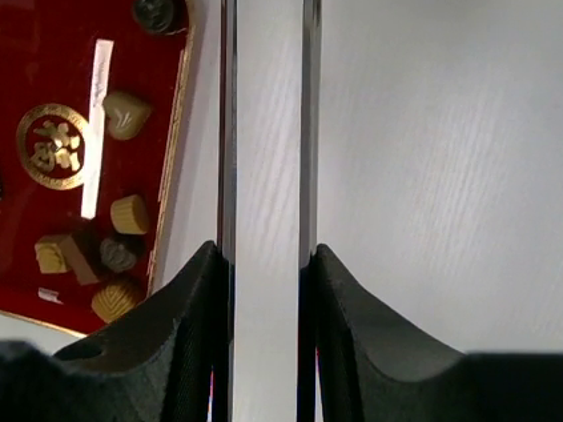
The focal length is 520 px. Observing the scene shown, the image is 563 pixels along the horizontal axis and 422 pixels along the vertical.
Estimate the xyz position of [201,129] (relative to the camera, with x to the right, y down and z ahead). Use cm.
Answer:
(-4.9, -5.0, 31.7)

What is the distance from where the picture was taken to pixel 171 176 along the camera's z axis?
0.317 metres

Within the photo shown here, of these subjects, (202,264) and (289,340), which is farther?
(289,340)

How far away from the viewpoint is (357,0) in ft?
0.929

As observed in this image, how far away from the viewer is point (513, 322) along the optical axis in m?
0.334

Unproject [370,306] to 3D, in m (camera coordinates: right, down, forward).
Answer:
(0.017, 0.018, 0.098)

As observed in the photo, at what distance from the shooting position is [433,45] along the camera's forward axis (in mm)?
286

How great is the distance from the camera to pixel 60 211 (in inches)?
13.46

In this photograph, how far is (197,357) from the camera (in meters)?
0.084

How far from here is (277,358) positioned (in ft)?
1.188

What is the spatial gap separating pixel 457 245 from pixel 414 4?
0.145 metres

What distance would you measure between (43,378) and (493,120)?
0.984 feet

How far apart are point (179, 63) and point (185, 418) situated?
255mm

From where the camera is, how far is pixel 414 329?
8.8 cm

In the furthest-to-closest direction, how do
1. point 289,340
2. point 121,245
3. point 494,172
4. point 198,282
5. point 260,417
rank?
point 260,417 → point 289,340 → point 121,245 → point 494,172 → point 198,282

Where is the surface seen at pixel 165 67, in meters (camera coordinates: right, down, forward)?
(-0.068, -0.085, 0.304)

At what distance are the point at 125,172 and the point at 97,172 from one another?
19mm

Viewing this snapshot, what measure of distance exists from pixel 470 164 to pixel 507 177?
0.076ft

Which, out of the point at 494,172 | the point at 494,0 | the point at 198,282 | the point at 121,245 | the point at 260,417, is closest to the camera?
the point at 198,282

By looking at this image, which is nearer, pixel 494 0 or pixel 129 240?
pixel 494 0

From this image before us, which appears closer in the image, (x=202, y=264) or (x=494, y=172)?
(x=202, y=264)

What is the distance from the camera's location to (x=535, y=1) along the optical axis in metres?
0.274
